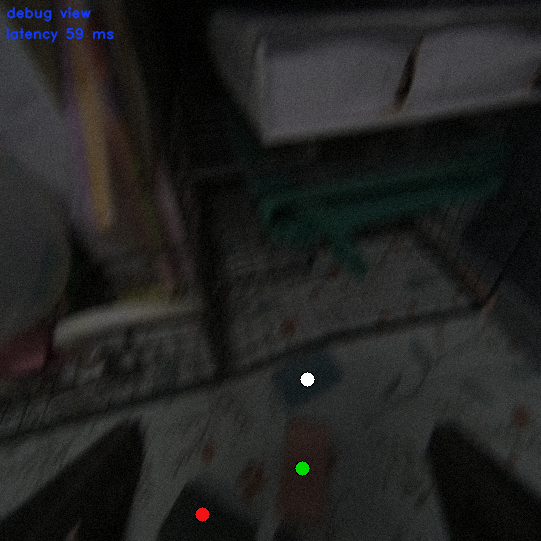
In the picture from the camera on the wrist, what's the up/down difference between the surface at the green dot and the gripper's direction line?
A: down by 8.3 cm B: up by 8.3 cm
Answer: A
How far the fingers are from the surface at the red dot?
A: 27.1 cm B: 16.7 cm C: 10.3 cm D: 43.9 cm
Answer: C
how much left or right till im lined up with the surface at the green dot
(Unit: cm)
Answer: Right by 0.7 cm
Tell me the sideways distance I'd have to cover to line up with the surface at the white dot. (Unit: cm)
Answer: Right by 1.1 cm
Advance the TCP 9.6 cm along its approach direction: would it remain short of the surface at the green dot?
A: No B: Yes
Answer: A
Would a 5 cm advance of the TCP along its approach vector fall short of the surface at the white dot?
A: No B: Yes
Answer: B
